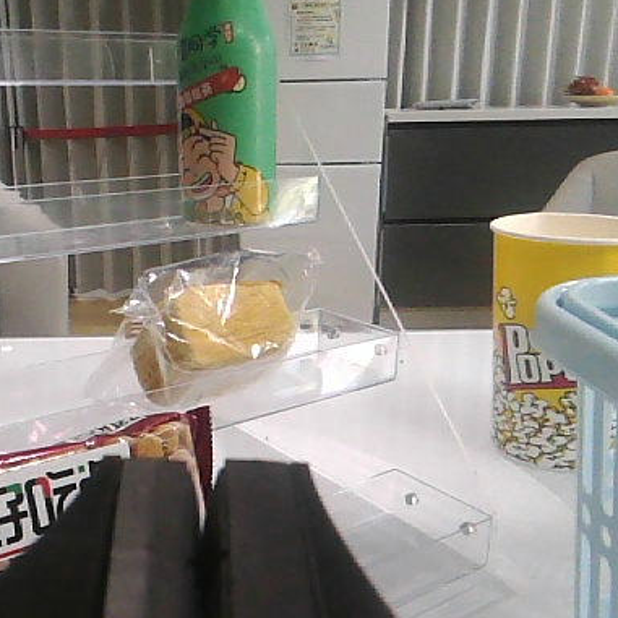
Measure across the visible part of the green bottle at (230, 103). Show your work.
True size ≈ 6.1 cm
Endpoints: (179, 103), (274, 103)
Size in the image = 274 - 179 = 95 px
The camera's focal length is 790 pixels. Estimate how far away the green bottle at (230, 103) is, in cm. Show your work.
Distance = focal length * true size / size in the image = 790 * 6.1 / 95 = 50.7 cm
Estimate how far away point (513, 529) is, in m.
0.53
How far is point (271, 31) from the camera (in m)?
0.51
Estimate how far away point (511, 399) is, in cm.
60.9
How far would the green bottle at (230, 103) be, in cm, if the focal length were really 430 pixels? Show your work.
Distance = focal length * true size / size in the image = 430 * 6.1 / 95 = 27.6 cm
